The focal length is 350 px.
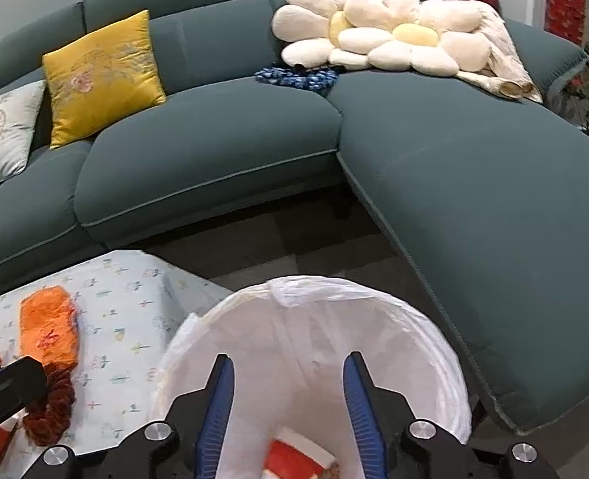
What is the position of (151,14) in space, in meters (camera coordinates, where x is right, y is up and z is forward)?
(-0.530, 0.875, 1.050)

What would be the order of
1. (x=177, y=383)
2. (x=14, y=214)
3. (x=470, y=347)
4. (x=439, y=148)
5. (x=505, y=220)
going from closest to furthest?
1. (x=177, y=383)
2. (x=470, y=347)
3. (x=505, y=220)
4. (x=439, y=148)
5. (x=14, y=214)

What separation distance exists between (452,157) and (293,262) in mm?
557

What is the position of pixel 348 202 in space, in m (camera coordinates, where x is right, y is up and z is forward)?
(0.180, 0.124, 1.154)

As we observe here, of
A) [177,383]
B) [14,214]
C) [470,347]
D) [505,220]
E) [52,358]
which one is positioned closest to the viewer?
[177,383]

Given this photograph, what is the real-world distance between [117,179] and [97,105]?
39.6cm

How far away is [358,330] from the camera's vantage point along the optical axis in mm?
349

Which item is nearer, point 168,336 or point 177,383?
point 177,383

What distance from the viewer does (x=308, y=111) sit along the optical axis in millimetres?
854

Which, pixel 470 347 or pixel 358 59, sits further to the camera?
pixel 358 59

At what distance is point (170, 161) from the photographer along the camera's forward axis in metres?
0.784

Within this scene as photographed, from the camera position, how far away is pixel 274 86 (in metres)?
0.970

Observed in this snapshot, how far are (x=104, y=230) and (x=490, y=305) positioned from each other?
0.850 meters

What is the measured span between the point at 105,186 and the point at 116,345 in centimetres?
55.3

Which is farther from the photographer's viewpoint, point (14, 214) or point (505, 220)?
point (14, 214)

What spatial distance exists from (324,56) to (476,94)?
54.3 cm

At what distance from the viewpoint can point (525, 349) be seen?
371 mm

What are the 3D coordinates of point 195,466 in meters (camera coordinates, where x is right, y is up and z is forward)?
(-0.023, -0.052, 0.066)

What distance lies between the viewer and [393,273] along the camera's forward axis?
95.5 centimetres

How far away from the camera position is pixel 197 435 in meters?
0.076

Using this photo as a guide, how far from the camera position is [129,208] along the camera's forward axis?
78.0cm

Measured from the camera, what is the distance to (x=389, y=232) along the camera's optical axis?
64.3cm

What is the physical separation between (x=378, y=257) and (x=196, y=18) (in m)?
1.076
